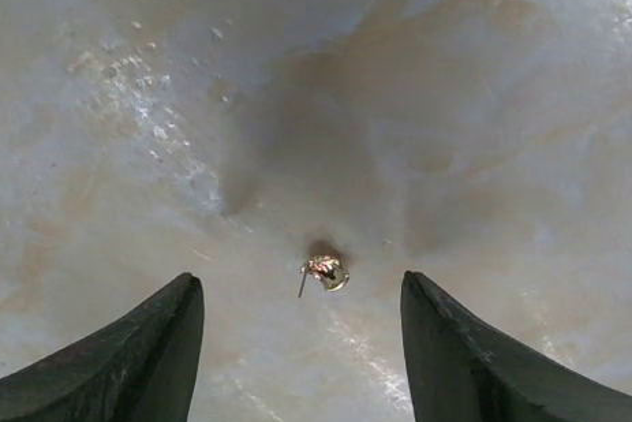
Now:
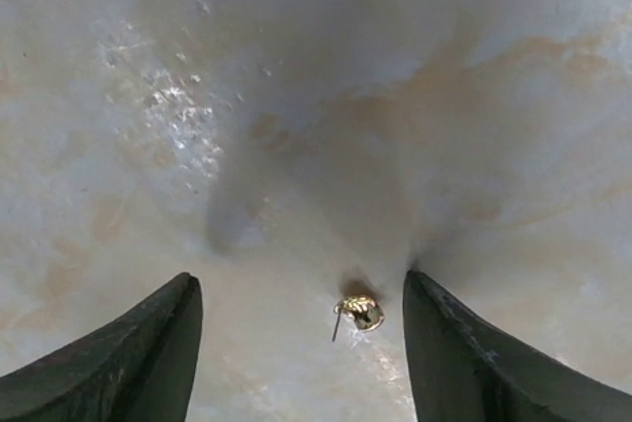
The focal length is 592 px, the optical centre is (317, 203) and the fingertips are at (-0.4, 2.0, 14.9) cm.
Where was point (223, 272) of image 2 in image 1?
[192, 241]
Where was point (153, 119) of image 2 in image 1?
[114, 89]
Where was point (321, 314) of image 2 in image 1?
[289, 277]
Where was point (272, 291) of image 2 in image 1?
[241, 258]
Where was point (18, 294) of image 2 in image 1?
out of view
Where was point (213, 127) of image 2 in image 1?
[172, 94]
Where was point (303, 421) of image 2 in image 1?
[283, 391]
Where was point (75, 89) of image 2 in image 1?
[38, 63]
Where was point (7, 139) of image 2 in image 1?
out of view
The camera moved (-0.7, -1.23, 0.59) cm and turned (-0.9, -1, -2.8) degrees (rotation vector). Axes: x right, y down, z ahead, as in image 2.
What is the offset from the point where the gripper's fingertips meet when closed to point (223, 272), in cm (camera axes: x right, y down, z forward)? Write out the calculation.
In image 1: (192, 241)
Lens distortion: small
Without the rotation = (192, 241) rotated by (0.9, 1, 2.8) degrees = (201, 226)
Disparity in y = 226 - 272 = -46 px
Pixels from centre = 226 - 203 = 23 px
Depth = (focal length × move down - pixels from centre × move ahead) / disparity = (592 × (-1.23) - 23 × 0.59) / (-46) = (-728.16 - 13.57) / (-46) = -741.73 / (-46) = 16.1 cm
Right of the camera = (x - centre x) × depth / focal length = (223 - 317) × 16.1 / 592 = -2.6 cm
Down from the camera = (y - centre y) × depth / focal length = (272 - 203) × 16.1 / 592 = 1.9 cm
From the fingertips = (right, down, depth) - fingertips = (-2.6, 1.9, 16.1) - (-0.4, 2.0, 14.9) = (-2.2, -0.1, 1.2) cm
Would the fingertips close on that exact spot? maybe
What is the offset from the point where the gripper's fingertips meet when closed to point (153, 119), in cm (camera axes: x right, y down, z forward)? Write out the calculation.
In image 1: (114, 89)
Lens distortion: small
Without the rotation = (114, 89) rotated by (0.9, 1, 2.8) degrees = (131, 70)
Disparity in y = 70 - 119 = -49 px
Pixels from centre = 70 - 203 = -133 px
Depth = (focal length × move down - pixels from centre × move ahead) / disparity = (592 × (-1.23) - (-133) × 0.59) / (-49) = (-728.16 - (-78.47)) / (-49) = -649.69 / (-49) = 13.3 cm
Right of the camera = (x - centre x) × depth / focal length = (153 - 317) × 13.3 / 592 = -3.7 cm
Down from the camera = (y - centre y) × depth / focal length = (119 - 203) × 13.3 / 592 = -1.9 cm
From the fingertips = (right, down, depth) - fingertips = (-3.7, -1.9, 13.3) - (-0.4, 2.0, 14.9) = (-3.3, -3.9, -1.6) cm
Would the fingertips close on that exact spot? no
